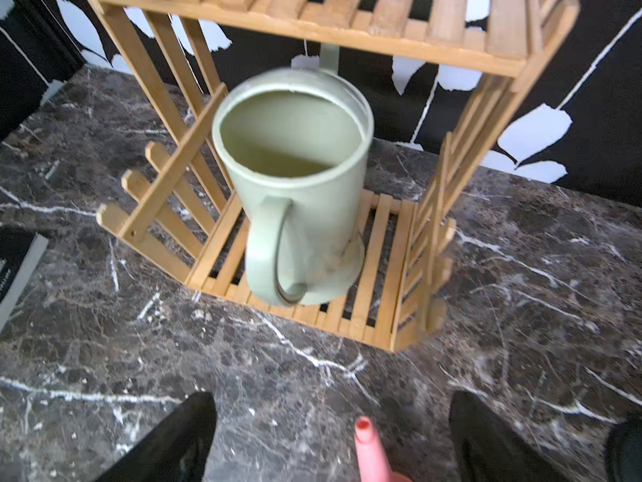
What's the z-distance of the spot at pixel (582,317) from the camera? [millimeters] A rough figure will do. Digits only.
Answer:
354
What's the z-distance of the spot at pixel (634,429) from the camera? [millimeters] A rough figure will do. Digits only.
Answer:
286
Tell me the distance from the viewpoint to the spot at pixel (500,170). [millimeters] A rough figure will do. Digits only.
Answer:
474
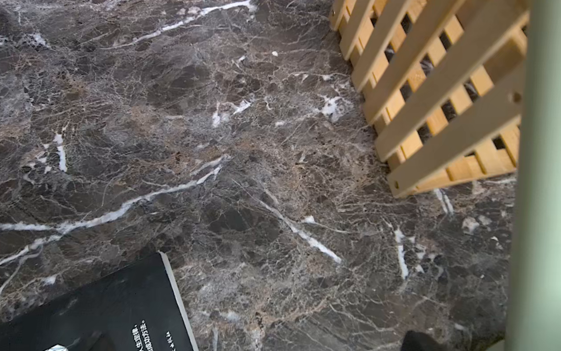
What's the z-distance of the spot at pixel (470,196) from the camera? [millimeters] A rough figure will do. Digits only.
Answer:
292
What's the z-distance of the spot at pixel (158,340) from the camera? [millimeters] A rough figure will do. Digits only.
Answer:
209
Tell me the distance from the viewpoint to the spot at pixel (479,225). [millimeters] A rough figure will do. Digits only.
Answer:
283
